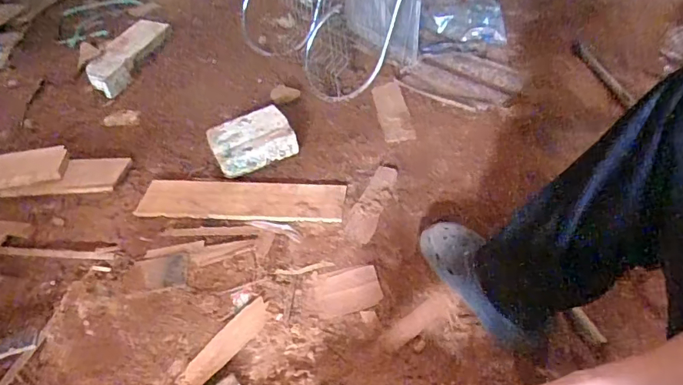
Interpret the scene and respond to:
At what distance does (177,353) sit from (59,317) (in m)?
0.224

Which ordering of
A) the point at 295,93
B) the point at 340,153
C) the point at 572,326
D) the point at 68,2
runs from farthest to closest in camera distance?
the point at 68,2 > the point at 295,93 > the point at 340,153 > the point at 572,326

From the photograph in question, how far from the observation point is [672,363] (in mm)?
365

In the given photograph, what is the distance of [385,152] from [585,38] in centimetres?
92.8

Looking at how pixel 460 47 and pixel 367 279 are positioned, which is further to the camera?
pixel 460 47

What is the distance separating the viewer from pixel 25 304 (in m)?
0.811

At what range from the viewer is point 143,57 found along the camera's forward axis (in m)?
1.412

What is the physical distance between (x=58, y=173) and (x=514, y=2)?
1.538 meters

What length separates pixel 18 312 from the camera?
801 millimetres

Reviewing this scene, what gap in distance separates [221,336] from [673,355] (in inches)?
22.83

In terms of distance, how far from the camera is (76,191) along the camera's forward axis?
3.188ft

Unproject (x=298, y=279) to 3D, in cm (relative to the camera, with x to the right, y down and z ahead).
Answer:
(-7.5, 14.9, 80.6)

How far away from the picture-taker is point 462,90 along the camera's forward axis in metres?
1.198

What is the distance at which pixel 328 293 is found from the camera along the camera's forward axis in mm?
784

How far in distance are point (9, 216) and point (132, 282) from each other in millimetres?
355

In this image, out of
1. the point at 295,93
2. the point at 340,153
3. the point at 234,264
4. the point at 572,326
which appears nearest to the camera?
the point at 572,326

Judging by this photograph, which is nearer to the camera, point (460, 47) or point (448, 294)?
point (448, 294)

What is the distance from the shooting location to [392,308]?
2.525 ft

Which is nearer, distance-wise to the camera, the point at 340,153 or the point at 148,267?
the point at 148,267

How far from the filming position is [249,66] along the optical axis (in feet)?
4.221

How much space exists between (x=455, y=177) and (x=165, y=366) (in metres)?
0.660

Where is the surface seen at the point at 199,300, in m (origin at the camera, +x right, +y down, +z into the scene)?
(-0.238, 0.181, 0.787)

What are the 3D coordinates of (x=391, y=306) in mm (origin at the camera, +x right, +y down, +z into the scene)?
(82, 187, 773)
